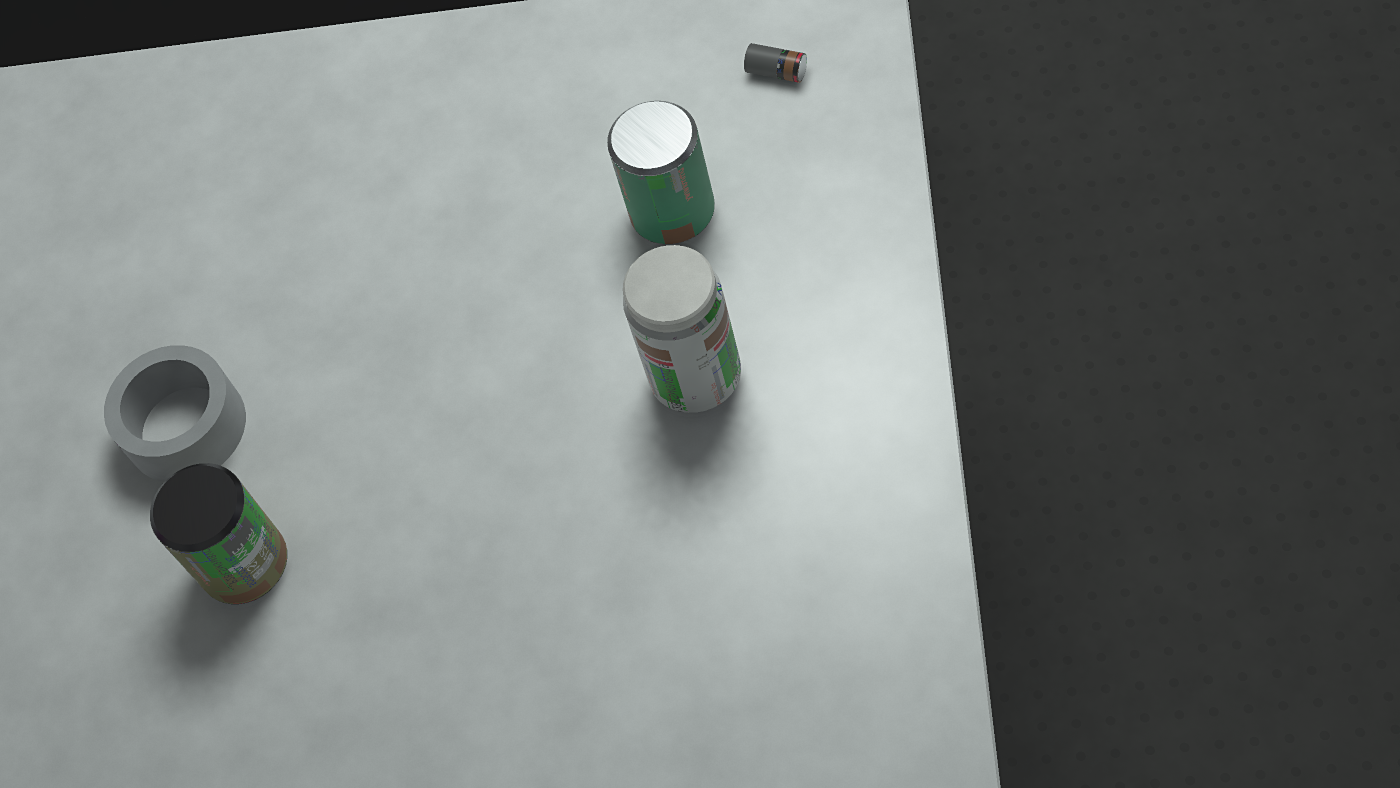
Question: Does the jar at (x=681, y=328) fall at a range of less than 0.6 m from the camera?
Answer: No.

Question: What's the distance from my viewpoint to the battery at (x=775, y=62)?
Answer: Its depth is about 1.74 m.

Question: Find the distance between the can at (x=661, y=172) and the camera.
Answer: 1.60 m from the camera.

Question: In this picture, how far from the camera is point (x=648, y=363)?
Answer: The depth is 1.56 m.

